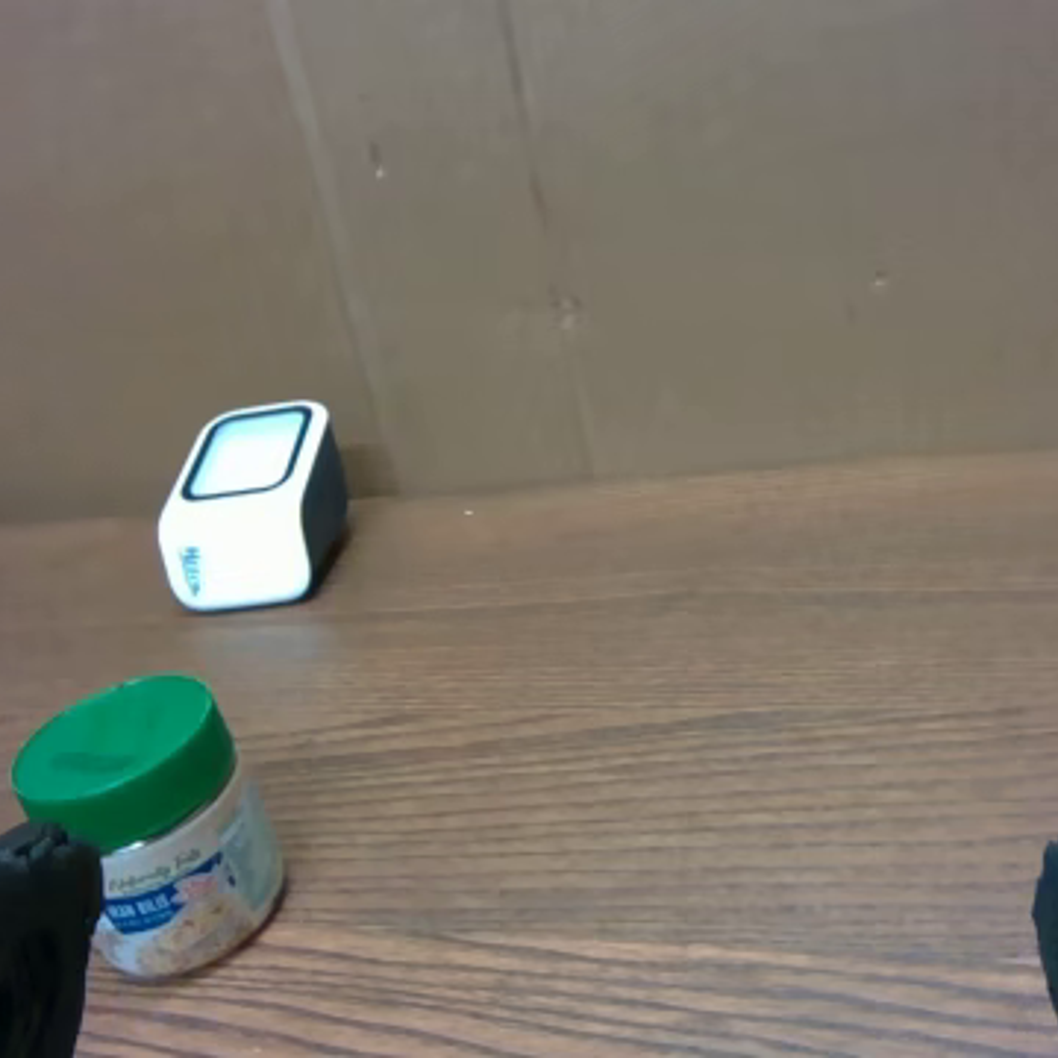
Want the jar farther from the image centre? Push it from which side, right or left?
right
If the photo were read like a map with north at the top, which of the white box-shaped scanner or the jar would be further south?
the jar
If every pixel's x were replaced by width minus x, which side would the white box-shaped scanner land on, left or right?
right
